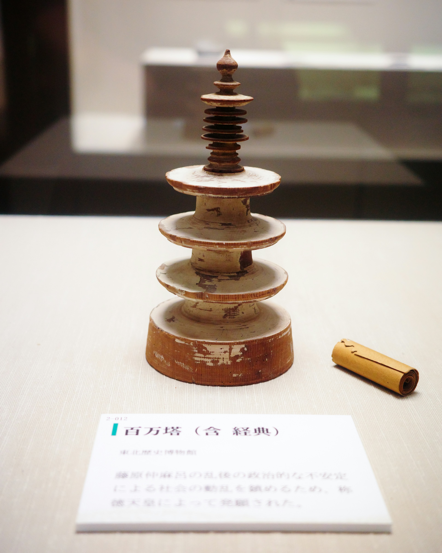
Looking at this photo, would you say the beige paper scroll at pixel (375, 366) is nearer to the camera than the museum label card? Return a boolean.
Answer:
false
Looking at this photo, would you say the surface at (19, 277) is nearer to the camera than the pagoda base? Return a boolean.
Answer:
false
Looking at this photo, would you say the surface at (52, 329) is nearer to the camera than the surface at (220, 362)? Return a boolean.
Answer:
false
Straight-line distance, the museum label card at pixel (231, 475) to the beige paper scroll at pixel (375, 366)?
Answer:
15.2 cm
